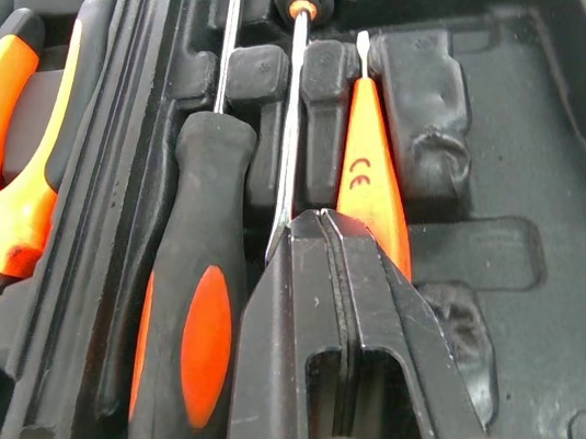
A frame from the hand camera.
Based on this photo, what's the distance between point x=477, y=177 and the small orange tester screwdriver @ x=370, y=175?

Approximately 0.031 m.

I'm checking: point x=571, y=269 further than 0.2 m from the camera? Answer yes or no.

No

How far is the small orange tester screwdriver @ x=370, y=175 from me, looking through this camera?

The depth is 0.106 m.

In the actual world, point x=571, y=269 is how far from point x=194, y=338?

Estimated: 0.090 m.

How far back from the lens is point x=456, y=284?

It's about 0.106 m away.

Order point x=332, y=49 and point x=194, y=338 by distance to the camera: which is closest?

Point x=194, y=338 is closer to the camera.

